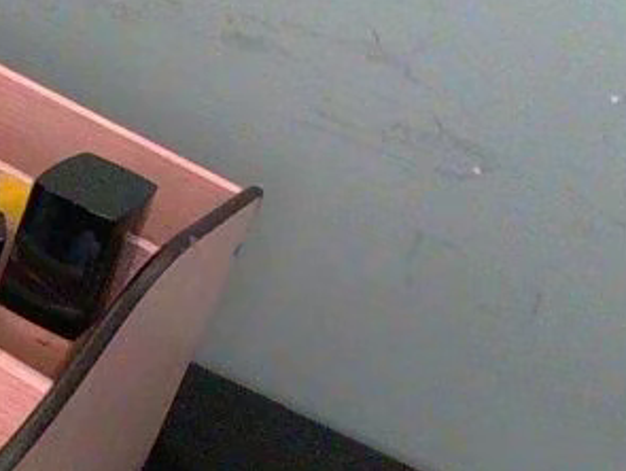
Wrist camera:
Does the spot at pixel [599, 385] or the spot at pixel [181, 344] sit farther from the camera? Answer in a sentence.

Out of the spot at pixel [599, 385] and the spot at pixel [181, 344], the one further from the camera is the spot at pixel [599, 385].

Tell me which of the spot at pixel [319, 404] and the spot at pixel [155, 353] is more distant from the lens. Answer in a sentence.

Comparing how far the spot at pixel [319, 404] and the spot at pixel [155, 353] are from the camera, the farther is the spot at pixel [319, 404].

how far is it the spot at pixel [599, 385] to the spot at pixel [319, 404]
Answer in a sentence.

Measured in 3D, the distance from the spot at pixel [599, 385] to the spot at pixel [319, 404] is 0.136 meters.

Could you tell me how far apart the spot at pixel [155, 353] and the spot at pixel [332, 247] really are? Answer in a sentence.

The straight-line distance between the spot at pixel [155, 353] and the spot at pixel [332, 247] is 0.166 meters.

